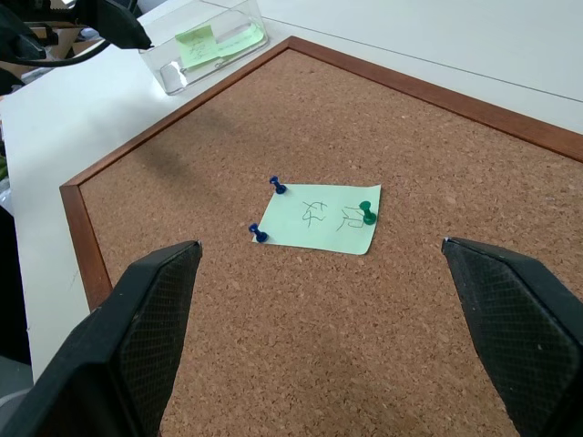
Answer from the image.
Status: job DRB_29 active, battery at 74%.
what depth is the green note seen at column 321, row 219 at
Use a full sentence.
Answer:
The image puts the green note seen at column 321, row 219 at a depth of 8.8 in.
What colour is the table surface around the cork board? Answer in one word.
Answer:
White
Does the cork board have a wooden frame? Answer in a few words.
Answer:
Yes, it does.
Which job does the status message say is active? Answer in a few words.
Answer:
Job DRB_29
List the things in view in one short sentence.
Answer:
There is a framed cork board on a white table, a pale green note with writing held by push pins, and a clear container with sticky notes.
